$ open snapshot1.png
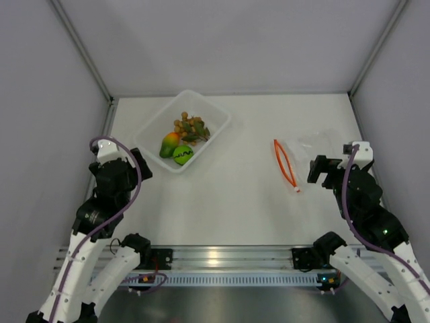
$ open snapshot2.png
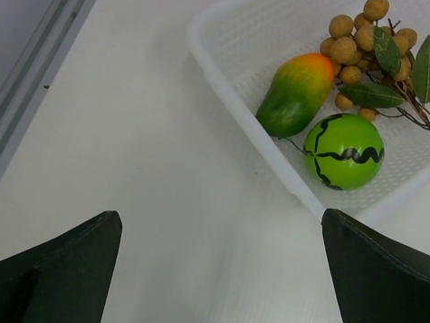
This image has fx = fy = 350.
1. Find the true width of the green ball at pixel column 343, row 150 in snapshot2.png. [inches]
3.1 inches
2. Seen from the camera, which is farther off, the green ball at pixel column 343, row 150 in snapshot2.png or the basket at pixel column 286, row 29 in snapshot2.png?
the basket
